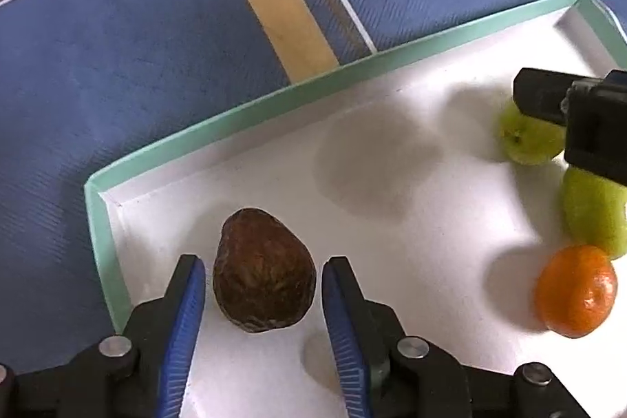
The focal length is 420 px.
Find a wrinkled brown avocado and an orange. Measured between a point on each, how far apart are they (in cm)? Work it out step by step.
Wrinkled brown avocado: pixel (265, 275), depth ≈ 13.2 cm
Orange: pixel (575, 288), depth ≈ 12.4 cm
Offset in the image plane ≈ 12.2 cm
Depth offset = 13.2 − 12.4 = 0.8 cm
Straight-line distance = √(offset in the image plane² + depth offset²) = √(12.2² + 0.8²) = 12.2 cm
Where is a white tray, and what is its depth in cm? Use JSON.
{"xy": [376, 160], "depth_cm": 17.7}
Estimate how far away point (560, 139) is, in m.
0.148
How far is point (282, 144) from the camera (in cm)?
17.9
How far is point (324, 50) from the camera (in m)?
0.195
